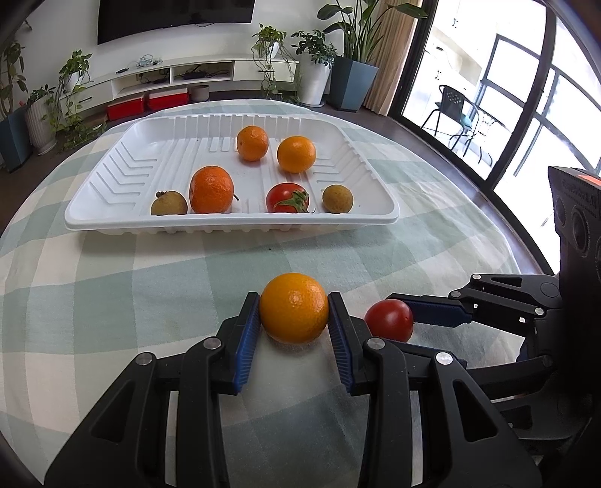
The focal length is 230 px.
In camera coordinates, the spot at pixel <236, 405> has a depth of 3.8 in.
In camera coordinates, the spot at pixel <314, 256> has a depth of 6.5 in.
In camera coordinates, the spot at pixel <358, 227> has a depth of 7.6 in.
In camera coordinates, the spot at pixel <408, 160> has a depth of 12.9 in.
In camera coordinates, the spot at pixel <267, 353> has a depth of 4.7 in.
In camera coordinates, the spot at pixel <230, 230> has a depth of 6.6 in.
